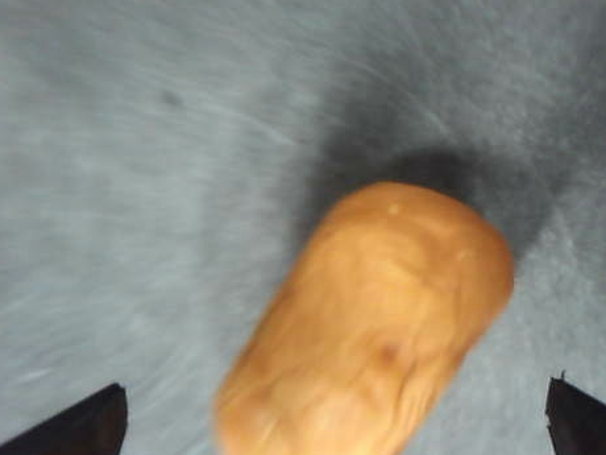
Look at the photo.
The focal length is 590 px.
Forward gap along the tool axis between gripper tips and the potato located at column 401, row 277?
0.4 in
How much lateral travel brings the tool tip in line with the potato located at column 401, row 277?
right by 0.5 in
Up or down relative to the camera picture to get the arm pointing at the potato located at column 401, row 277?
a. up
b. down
a
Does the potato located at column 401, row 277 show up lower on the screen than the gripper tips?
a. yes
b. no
b
